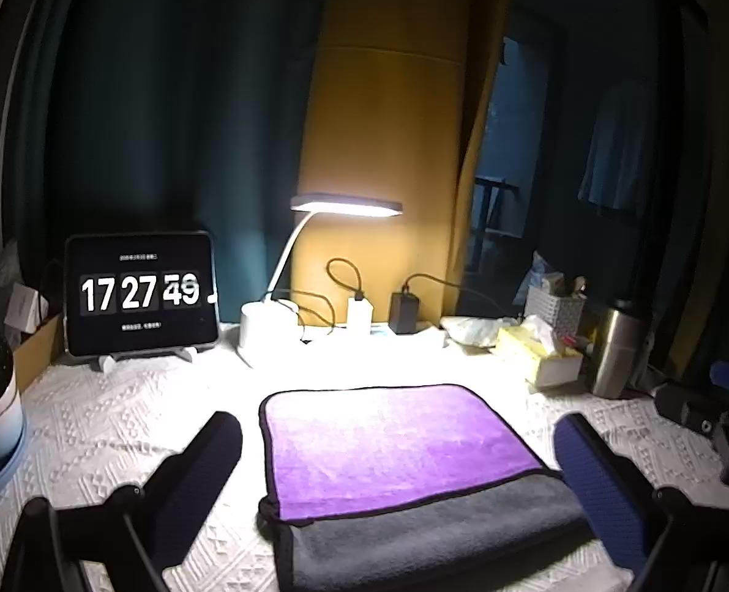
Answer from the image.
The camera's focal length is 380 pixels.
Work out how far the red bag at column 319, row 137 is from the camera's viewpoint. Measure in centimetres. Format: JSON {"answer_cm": null}
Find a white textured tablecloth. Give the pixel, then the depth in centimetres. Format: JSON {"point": [110, 435], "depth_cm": 32.6}
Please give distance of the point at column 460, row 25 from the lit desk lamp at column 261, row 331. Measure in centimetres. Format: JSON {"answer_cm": 59.6}
